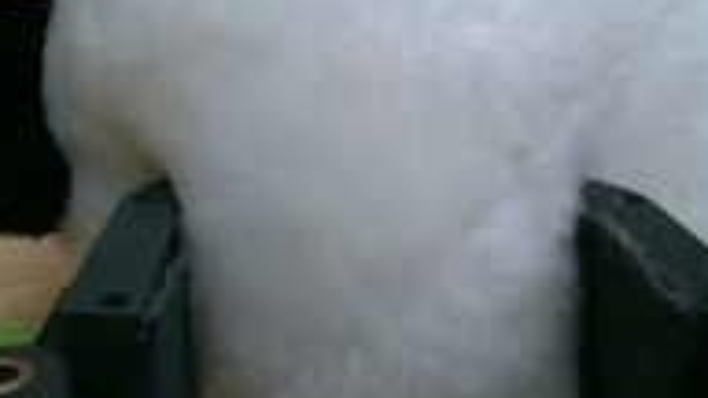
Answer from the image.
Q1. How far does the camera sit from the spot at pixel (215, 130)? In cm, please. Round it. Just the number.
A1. 9

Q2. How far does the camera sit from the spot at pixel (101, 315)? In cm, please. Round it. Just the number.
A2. 7

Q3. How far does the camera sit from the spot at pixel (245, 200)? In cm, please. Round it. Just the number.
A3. 9

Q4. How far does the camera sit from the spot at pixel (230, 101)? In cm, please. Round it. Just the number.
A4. 9

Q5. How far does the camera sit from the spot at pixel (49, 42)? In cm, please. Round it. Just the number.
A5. 11

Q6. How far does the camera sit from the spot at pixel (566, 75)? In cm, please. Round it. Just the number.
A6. 9

